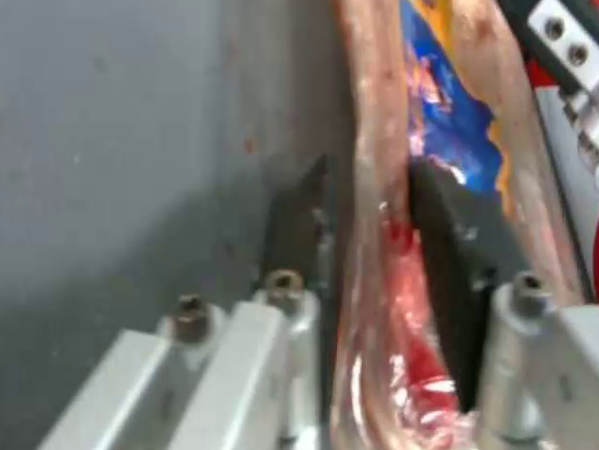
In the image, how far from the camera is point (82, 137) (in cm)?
9.4

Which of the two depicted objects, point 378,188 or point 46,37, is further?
point 378,188

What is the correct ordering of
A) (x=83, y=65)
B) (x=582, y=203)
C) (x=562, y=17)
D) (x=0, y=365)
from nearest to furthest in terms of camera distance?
(x=0, y=365) → (x=83, y=65) → (x=562, y=17) → (x=582, y=203)

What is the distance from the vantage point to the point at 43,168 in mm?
87

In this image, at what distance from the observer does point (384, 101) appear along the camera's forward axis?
12.3cm

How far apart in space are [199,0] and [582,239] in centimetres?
33.9

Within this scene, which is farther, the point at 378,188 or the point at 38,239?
the point at 378,188

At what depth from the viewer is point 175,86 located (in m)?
0.11

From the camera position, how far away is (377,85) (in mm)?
124

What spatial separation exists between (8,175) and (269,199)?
0.200 feet

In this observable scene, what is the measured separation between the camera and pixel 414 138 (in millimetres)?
128

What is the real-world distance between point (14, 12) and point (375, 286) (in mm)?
87

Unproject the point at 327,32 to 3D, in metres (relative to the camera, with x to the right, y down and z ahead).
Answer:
(0.011, -0.054, 0.168)

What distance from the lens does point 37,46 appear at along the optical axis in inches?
3.61

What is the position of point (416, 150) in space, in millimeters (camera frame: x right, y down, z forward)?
(33, -16, 127)

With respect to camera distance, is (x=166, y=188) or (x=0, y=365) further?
(x=166, y=188)

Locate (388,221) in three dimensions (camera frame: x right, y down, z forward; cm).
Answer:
(2.3, -0.1, 11.6)

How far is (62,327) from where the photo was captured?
0.275 ft

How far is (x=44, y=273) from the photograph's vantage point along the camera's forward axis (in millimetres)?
84

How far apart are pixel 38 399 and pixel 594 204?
37.9 centimetres

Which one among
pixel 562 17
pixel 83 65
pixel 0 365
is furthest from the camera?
pixel 562 17

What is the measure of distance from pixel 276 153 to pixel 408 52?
45 millimetres
